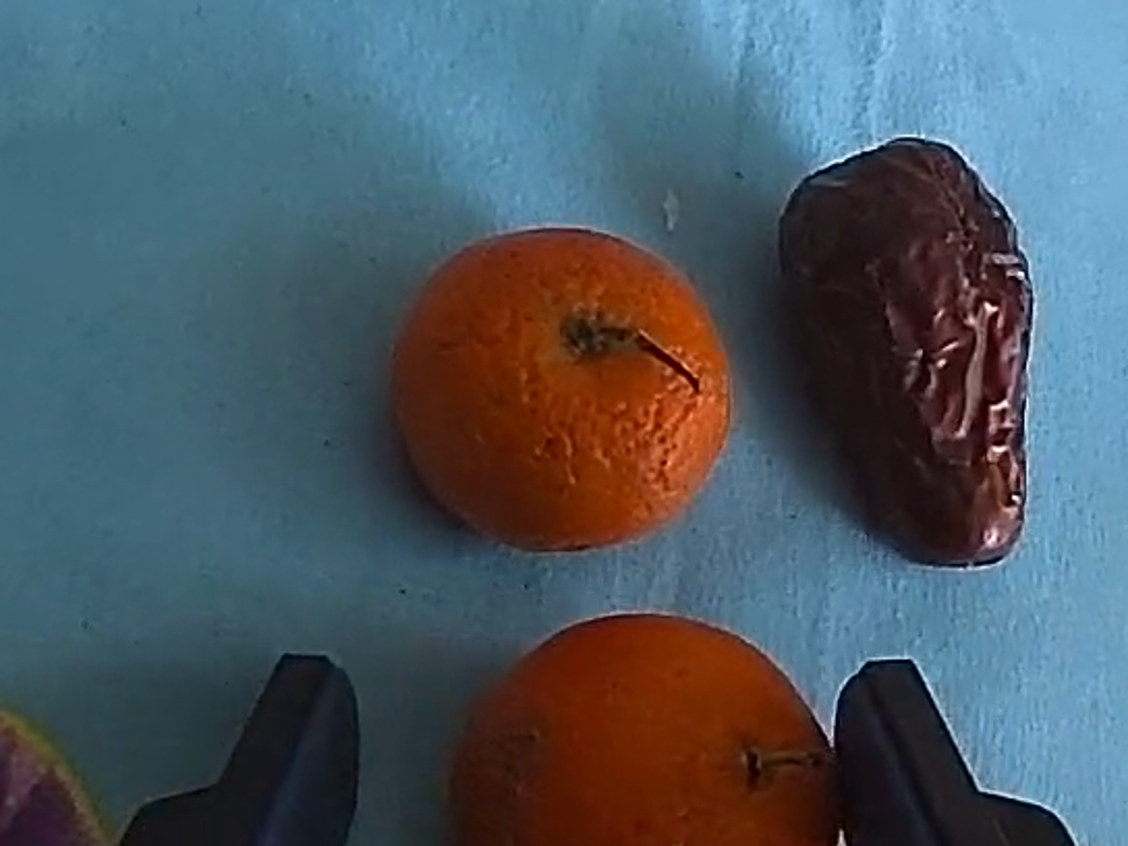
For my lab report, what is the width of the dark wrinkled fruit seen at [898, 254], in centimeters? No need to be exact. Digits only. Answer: 3
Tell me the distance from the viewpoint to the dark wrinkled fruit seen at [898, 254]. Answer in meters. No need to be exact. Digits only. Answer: 0.15
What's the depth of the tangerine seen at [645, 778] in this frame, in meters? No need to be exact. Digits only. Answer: 0.10
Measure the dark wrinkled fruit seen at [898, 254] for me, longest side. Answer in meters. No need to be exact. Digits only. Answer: 0.05
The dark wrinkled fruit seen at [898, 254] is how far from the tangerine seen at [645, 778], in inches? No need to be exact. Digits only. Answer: 3
